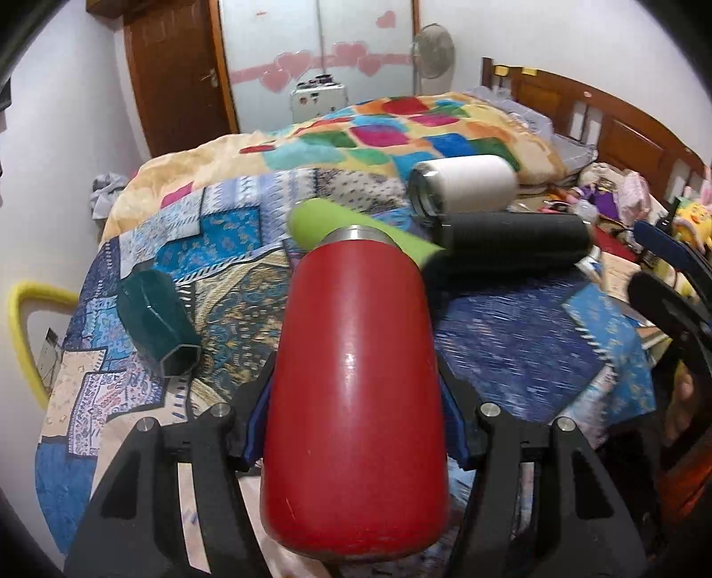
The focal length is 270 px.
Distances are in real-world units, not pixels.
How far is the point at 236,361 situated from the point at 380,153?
23.13 inches

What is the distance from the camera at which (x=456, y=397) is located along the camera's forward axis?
0.265 feet

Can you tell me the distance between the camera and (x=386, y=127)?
74.3cm

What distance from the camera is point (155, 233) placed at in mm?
439

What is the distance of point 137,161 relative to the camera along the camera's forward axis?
167.3 centimetres

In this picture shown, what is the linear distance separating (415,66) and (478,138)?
1071mm

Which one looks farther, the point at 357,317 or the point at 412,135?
the point at 412,135

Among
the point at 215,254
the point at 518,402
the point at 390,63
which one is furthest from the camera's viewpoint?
the point at 390,63

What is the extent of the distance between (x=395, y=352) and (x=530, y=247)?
216mm

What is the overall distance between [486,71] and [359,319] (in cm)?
184.9

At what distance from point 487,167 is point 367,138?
491mm

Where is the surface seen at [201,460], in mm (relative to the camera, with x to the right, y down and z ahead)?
(-40, 44, 51)

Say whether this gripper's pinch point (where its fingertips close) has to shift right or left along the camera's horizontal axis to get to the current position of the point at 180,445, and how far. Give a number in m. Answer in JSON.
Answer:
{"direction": "left", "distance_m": 0.051}

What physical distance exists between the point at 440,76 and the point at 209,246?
2022 mm

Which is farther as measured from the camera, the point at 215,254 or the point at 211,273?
the point at 215,254

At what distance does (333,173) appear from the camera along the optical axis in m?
0.520

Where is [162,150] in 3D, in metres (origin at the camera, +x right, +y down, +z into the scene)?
(-1.842, -1.284, 1.866)

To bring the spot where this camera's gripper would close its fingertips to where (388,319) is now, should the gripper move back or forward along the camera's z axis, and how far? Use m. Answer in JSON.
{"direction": "back", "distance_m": 0.042}

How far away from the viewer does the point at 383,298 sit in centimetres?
9.3

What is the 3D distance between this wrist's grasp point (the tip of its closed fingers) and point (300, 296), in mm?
48

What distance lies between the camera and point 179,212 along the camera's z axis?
443mm

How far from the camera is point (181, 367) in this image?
7.59 inches

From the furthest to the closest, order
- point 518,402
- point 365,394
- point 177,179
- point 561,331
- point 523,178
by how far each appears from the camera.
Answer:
point 523,178, point 177,179, point 561,331, point 518,402, point 365,394

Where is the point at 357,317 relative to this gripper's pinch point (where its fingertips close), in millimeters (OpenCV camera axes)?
(0, -25, -44)

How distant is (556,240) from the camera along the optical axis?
0.221 m

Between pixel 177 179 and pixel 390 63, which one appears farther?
pixel 390 63

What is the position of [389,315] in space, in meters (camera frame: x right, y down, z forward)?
(0.011, 0.009, 0.090)
